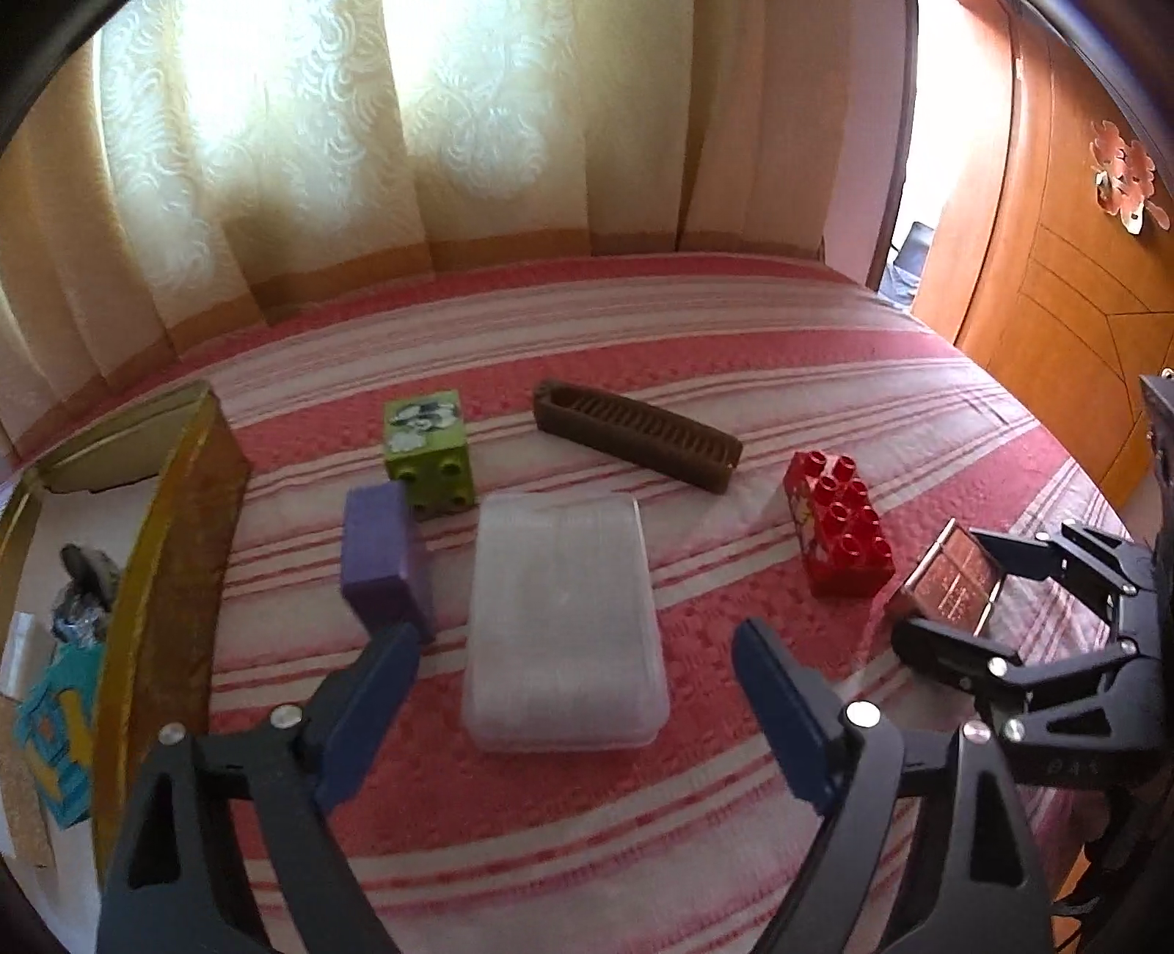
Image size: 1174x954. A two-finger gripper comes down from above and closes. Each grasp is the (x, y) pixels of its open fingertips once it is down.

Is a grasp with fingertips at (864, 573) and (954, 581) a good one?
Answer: No

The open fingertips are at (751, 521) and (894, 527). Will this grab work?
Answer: Yes

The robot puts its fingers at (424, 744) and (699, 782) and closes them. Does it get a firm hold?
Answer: No

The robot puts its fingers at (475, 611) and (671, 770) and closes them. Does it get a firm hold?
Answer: No

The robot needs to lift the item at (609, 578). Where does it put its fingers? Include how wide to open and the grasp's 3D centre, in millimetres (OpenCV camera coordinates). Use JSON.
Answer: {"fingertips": [[449, 673], [682, 686]], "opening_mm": 69, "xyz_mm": [-2, 52, 121]}

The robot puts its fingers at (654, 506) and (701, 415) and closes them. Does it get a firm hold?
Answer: Yes

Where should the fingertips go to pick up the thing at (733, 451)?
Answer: [[633, 500], [646, 398]]

